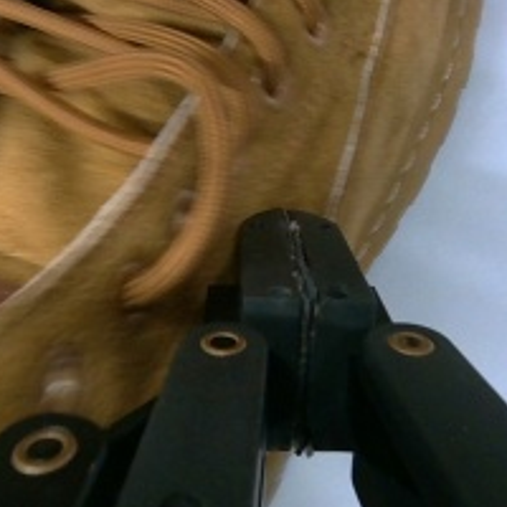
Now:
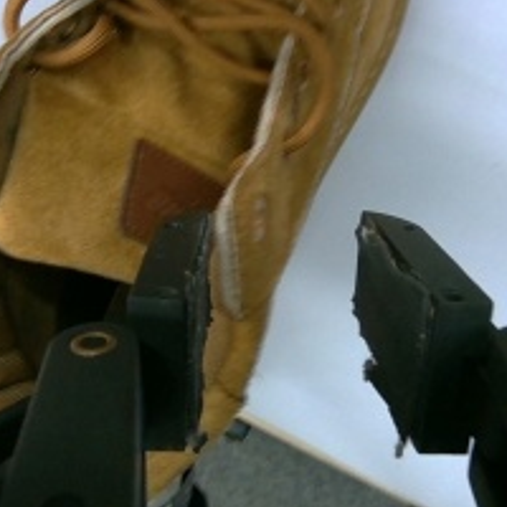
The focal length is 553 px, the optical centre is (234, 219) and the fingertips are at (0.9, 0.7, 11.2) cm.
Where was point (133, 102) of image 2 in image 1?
out of view
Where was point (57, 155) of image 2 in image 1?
out of view
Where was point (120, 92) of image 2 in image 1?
out of view
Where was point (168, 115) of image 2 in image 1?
[29, 226]
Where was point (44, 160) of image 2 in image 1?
out of view
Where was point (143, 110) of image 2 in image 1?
out of view
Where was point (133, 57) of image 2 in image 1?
out of view
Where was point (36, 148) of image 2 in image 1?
out of view
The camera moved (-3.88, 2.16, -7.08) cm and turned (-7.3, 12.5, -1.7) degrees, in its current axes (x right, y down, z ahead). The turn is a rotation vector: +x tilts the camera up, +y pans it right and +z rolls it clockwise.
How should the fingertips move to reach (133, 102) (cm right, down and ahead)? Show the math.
In image 1: out of view, so can't triangulate
Depth by eye ≈ 15.9 cm
Right of the camera = (x − centre x) × depth ÷ focal length = (133 − 234) × 15.9 ÷ 553 = -2.9 cm
Down from the camera = (y − centre y) × depth ÷ focal length = (102 − 219) × 15.9 ÷ 553 = -3.4 cm
From the fingertips = (right, down, depth) − fingertips = (-2.9, -3.4, 15.9) − (0.9, 0.7, 11.2) = (-3.8, -4.1, 4.7) cm
Between the fingers? no
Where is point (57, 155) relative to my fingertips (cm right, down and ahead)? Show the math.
In image 1: out of view, so can't triangulate
Depth by eye ≈ 13.8 cm
Right of the camera = (x − centre x) × depth ÷ focal length = (57 − 234) × 13.8 ÷ 553 = -4.4 cm
Down from the camera = (y − centre y) × depth ÷ focal length = (155 − 219) × 13.8 ÷ 553 = -1.6 cm
From the fingertips = (right, down, depth) − fingertips = (-4.4, -1.6, 13.8) − (0.9, 0.7, 11.2) = (-5.3, -2.3, 2.6) cm
Between the fingers? no
